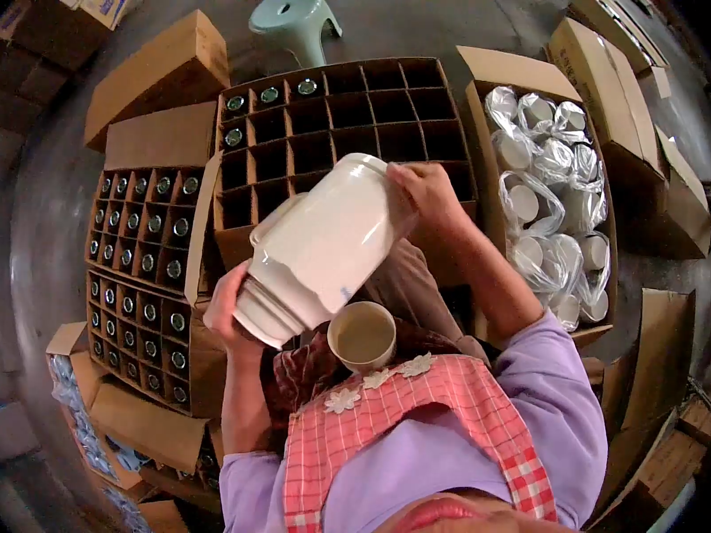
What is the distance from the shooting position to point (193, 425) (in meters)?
0.590

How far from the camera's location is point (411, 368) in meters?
0.296

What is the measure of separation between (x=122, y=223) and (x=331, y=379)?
81.4 centimetres

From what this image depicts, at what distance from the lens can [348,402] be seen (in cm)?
27.6

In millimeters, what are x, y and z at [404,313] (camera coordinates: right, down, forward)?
(75, 72, 414)

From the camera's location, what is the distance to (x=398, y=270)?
0.415 meters

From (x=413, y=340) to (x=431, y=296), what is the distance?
74mm

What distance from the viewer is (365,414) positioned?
25.6 centimetres

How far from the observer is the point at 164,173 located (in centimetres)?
64.9

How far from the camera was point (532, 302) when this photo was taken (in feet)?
1.009

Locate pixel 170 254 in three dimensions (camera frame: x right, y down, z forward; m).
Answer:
(-0.520, -0.036, 0.651)

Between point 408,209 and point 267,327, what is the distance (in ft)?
0.750

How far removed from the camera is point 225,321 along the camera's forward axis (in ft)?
0.889

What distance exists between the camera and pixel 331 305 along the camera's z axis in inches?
11.80

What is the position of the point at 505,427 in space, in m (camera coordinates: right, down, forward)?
(0.131, 0.137, 0.181)
